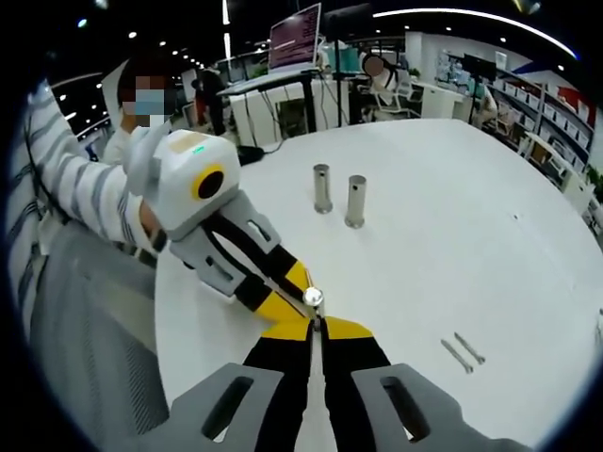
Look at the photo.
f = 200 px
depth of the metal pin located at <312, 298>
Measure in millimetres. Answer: 119 millimetres
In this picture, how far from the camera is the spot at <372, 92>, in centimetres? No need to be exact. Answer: 172 centimetres
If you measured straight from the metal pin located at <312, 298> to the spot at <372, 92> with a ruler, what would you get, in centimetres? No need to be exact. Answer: 232 centimetres
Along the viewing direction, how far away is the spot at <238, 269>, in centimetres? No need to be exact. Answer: 14 centimetres
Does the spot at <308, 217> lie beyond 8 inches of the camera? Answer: Yes
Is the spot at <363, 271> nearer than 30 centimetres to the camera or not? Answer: Yes
